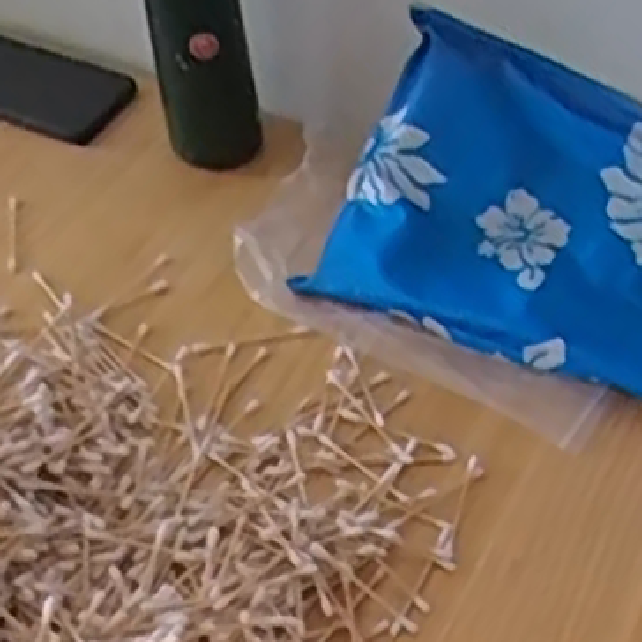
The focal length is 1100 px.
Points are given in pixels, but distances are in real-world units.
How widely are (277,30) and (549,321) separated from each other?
0.285m

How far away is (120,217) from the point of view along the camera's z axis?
740 millimetres

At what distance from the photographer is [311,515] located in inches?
22.07

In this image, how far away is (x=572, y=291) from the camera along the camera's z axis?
24.77 inches

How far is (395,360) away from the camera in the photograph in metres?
0.636

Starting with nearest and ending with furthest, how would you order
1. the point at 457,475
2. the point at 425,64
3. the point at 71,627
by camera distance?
the point at 71,627
the point at 457,475
the point at 425,64

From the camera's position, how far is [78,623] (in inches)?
20.19

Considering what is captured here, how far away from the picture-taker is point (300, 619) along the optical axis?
1.745ft

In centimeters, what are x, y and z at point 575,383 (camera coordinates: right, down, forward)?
(14.1, 3.3, 60.4)

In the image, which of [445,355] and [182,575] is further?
[445,355]

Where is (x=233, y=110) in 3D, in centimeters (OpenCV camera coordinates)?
(-5.1, -12.8, 73.7)

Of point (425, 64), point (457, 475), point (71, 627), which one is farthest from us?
point (425, 64)

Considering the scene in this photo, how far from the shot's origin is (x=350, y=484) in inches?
23.13

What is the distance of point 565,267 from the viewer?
0.638m

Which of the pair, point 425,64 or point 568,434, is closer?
point 568,434

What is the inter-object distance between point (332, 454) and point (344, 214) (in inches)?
6.45

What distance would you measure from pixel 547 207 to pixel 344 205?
12.5cm

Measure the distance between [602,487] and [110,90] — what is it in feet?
1.431

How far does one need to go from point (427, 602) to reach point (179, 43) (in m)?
0.369

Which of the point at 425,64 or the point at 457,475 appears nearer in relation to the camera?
the point at 457,475

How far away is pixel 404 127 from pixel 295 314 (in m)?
0.128

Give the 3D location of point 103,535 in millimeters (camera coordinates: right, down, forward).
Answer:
(-106, 106, 554)

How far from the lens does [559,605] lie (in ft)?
1.754
